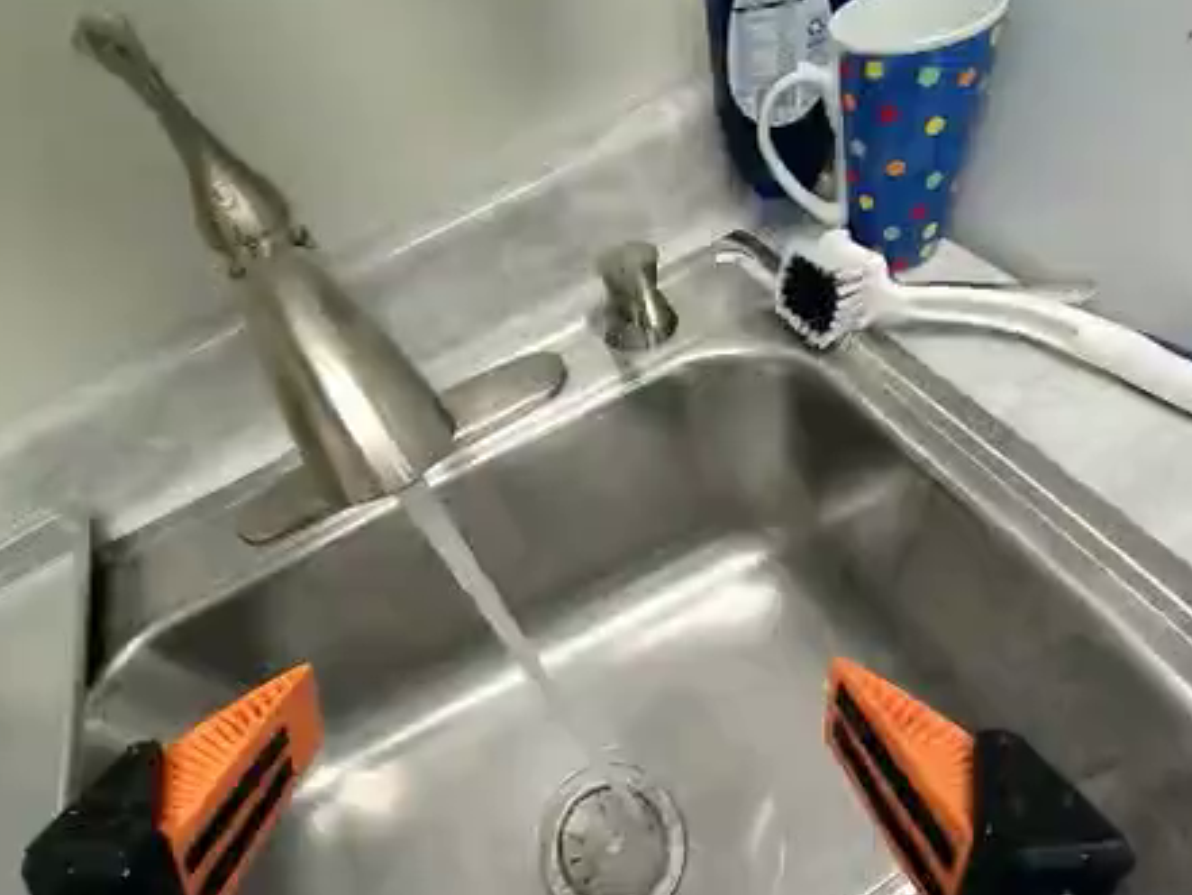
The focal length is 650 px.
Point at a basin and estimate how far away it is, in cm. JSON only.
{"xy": [758, 790], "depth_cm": 47.6}
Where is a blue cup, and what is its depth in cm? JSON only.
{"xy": [920, 144], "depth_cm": 36.0}
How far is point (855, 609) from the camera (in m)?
0.493
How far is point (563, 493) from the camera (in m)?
0.480
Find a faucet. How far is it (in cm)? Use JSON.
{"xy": [339, 385], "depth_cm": 20.0}
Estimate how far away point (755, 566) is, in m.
0.546
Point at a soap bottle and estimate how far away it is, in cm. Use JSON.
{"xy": [779, 28], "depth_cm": 38.5}
